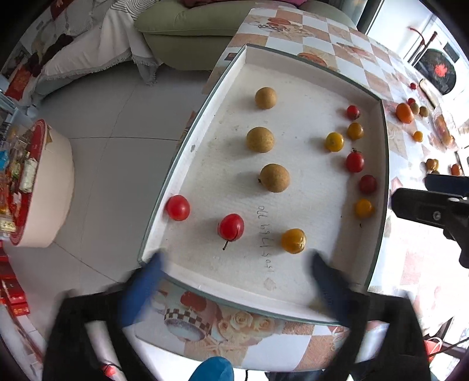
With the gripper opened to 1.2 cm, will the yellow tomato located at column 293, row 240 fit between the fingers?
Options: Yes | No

No

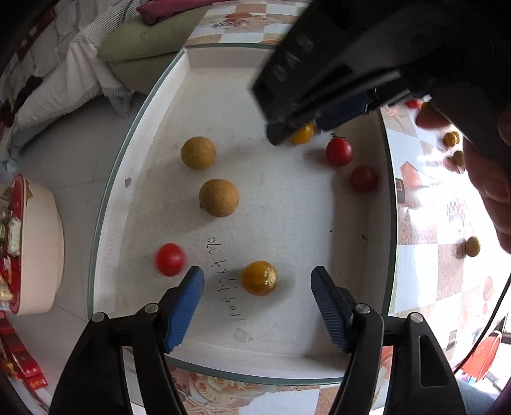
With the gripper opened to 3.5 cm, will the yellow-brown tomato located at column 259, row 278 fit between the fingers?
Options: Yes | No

Yes

